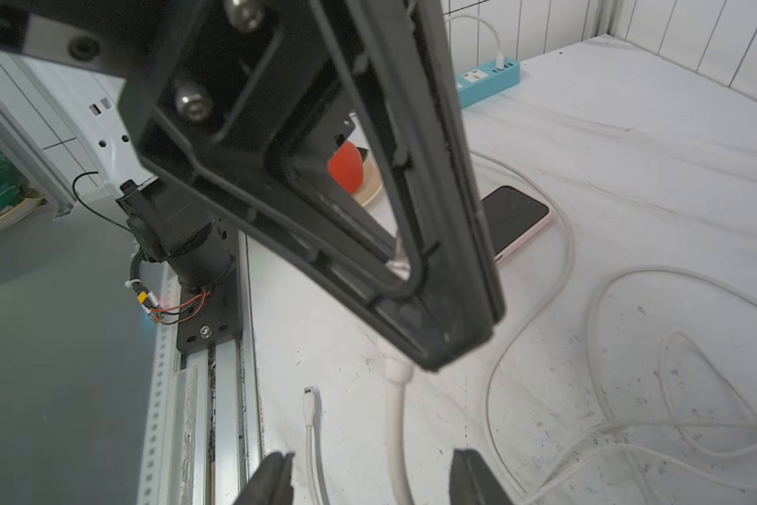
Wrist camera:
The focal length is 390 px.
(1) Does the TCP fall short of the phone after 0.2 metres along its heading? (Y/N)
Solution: Y
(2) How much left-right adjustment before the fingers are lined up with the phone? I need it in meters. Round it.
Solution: 0.16 right
